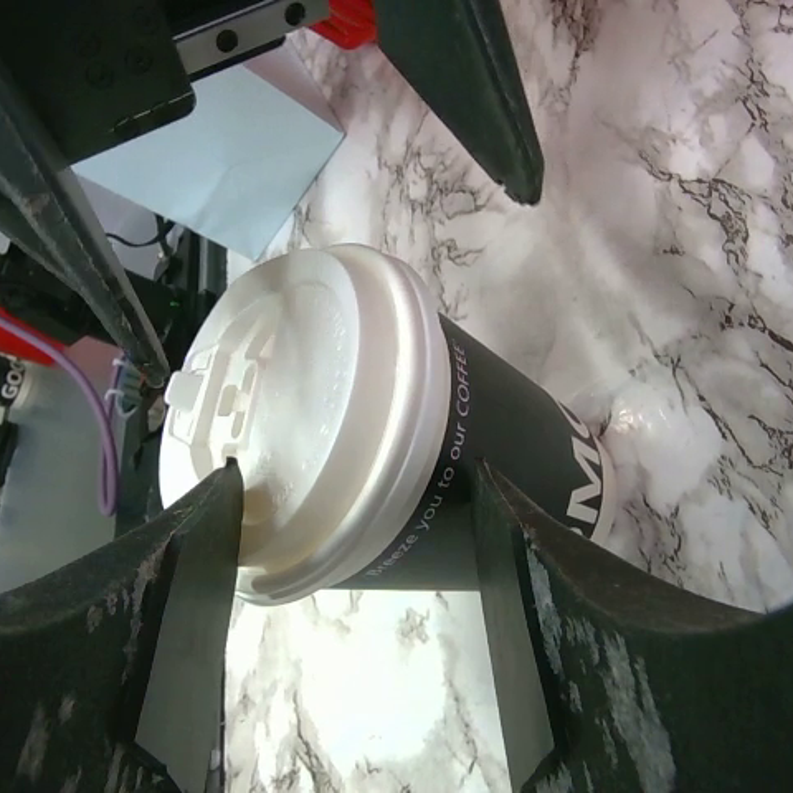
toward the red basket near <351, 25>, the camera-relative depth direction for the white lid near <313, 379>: farther
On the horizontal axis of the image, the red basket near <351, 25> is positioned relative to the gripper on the left.
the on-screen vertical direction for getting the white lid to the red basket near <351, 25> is up
